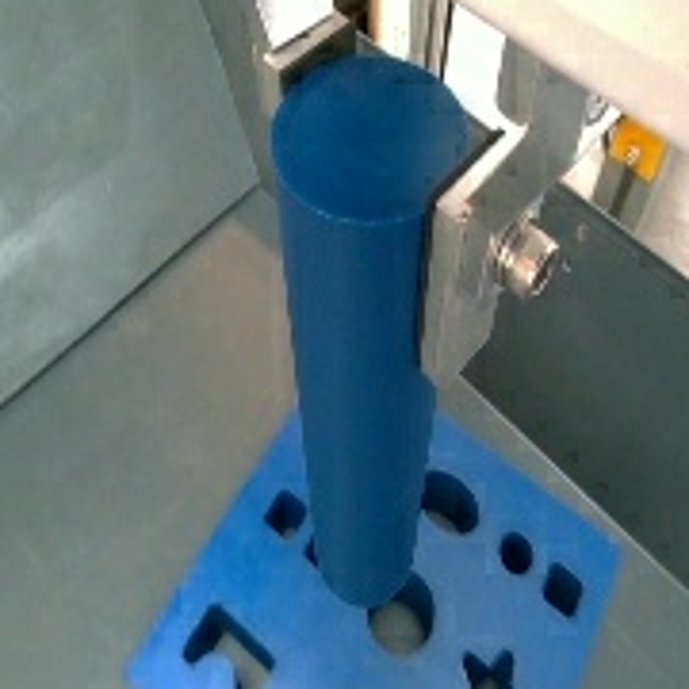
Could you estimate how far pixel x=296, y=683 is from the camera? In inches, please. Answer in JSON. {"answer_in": 13.6}
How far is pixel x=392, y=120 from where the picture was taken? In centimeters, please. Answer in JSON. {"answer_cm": 12.2}
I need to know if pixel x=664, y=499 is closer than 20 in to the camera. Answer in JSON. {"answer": true}
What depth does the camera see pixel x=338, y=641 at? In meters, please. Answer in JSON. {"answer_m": 0.357}
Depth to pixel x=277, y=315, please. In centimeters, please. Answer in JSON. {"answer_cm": 53.1}
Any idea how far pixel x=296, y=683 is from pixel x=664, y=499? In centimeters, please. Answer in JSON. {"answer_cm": 27.3}
